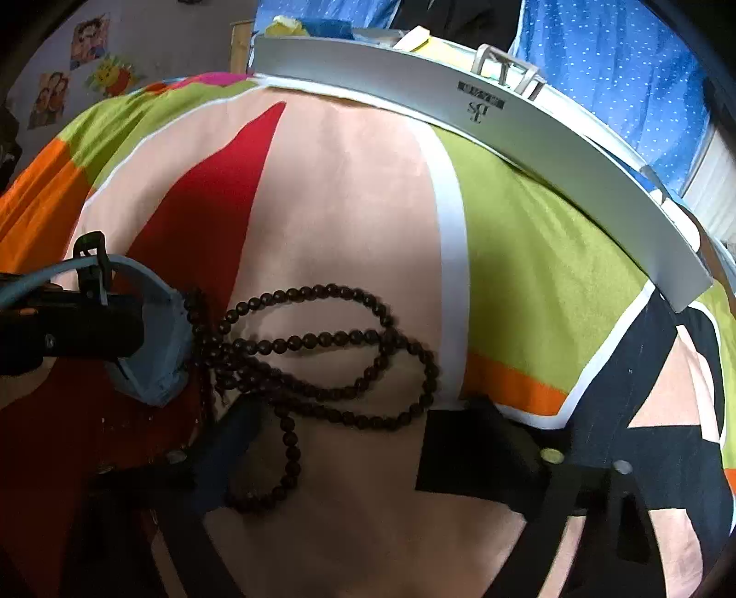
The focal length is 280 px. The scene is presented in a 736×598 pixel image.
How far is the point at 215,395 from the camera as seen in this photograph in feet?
0.356

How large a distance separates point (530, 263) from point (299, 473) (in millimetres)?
126

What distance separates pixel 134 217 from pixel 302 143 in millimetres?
112

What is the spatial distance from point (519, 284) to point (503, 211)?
34 mm

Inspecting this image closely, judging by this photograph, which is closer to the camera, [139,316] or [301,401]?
[139,316]

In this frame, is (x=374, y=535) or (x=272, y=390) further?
(x=272, y=390)

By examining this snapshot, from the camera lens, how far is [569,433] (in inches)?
3.45

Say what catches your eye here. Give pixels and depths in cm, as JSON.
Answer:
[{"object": "watch", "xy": [157, 367], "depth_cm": 9.5}, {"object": "bedspread", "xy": [349, 192], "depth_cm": 12.3}, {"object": "long silver case", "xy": [506, 123], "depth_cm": 9.5}]

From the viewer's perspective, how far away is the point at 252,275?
0.126 metres

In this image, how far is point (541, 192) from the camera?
0.110m

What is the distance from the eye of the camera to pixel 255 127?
0.133 metres

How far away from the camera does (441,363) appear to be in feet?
0.346

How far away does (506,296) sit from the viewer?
0.103 m

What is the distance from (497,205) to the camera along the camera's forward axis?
0.109 meters

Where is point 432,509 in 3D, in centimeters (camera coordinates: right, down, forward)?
(2.6, 7.0, 8.6)

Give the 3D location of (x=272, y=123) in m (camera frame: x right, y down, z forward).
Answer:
(-0.054, -0.117, 0.132)

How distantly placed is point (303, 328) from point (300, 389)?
0.084ft

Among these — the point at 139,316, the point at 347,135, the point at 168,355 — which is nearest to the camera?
the point at 139,316
